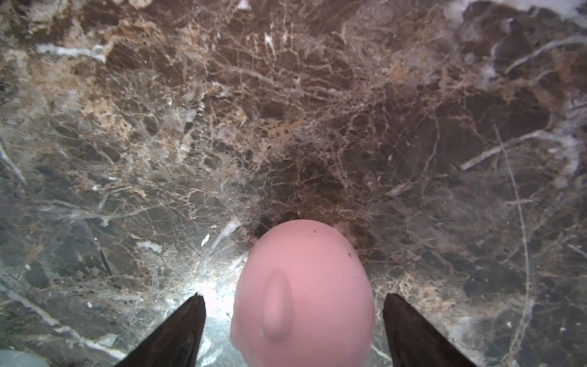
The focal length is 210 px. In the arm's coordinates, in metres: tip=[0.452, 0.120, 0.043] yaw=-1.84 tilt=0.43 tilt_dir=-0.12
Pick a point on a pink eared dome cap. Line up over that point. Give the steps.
Pink eared dome cap: at (301, 295)
Where the gripper would land: (291, 306)
Error right in the image ≈ 0.005 m
Error up in the image ≈ 0.017 m
Image right, in the arm's axes = (cos(yaw), sin(yaw)) = (cos(-1.84), sin(-1.84)) = (-0.266, -0.964)
Image up, in the arm's axes = (-sin(yaw), cos(yaw)) = (0.964, -0.266)
Move = error right × image right + error up × image up = 0.005 × (-0.266, -0.964) + 0.017 × (0.964, -0.266) = (0.015, -0.009) m
Target = tip + move = (0.452, 0.120) + (0.015, -0.009) = (0.467, 0.111) m
Length of the move = √(0.015² + (-0.009)²) = 0.017 m
Lined up already (within 0.02 m)? 0.017 < 0.02, so yes
